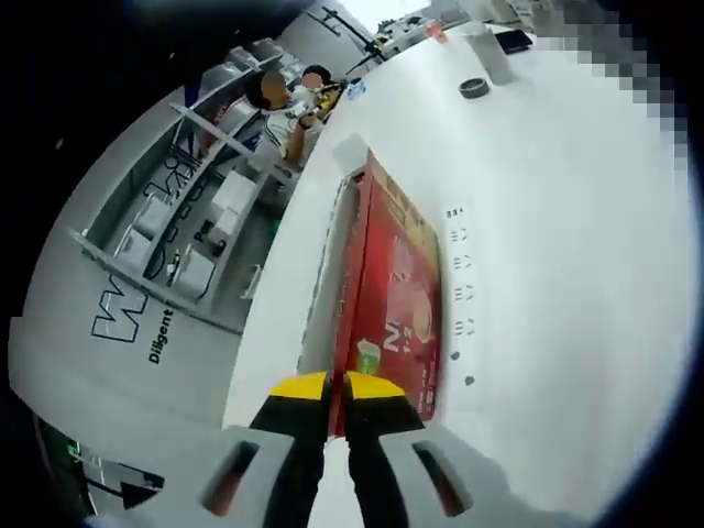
How far is the red Nescafe coffee box at pixel (398,288) from me, looking through this camera?
Approx. 0.195 m

Going by depth from the camera, is the lid at pixel (474,88) the nearer one relative to the surface at (250,276)? Yes or no?
Yes

How far do you reckon the surface at (250,276) is from the surface at (332,127)?
Approx. 1.791 m

delta depth the surface at (279,265) vs the surface at (502,190)?
Approx. 0.380 m

Find the distance between the surface at (282,402) and the camera.
Approx. 0.078 m

Is the surface at (490,97) nearer the camera than the surface at (332,127) is? Yes or no?
Yes

Estimate how far the lid at pixel (474,88) lies from the red Nescafe coffee box at pixel (398,288) in the physical scene.
Approx. 0.534 m

Tell me how far into the scene the surface at (363,298) sits, measured from the camera.
Approx. 0.155 m

